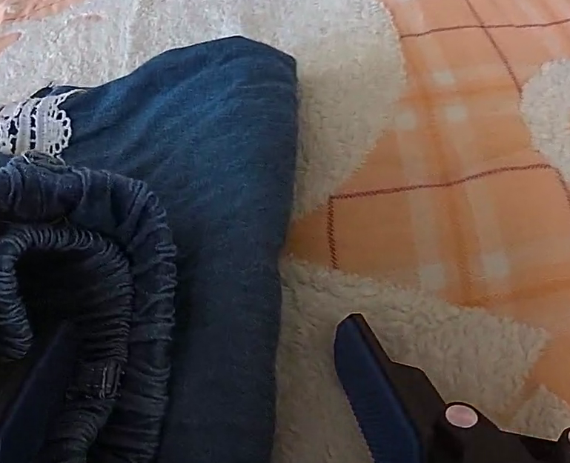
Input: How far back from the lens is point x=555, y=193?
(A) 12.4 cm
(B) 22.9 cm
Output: (A) 12.4 cm
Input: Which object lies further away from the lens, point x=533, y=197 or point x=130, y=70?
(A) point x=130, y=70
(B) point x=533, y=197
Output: (A) point x=130, y=70
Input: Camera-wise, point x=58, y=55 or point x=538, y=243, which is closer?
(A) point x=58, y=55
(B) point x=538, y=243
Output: (B) point x=538, y=243
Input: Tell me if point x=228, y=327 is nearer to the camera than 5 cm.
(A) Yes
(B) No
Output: (B) No
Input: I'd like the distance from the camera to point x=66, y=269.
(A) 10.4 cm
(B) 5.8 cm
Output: (A) 10.4 cm
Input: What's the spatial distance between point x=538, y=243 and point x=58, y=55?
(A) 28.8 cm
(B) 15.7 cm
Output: (A) 28.8 cm
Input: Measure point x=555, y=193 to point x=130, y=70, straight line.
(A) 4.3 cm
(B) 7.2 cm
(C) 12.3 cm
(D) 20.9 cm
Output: (D) 20.9 cm
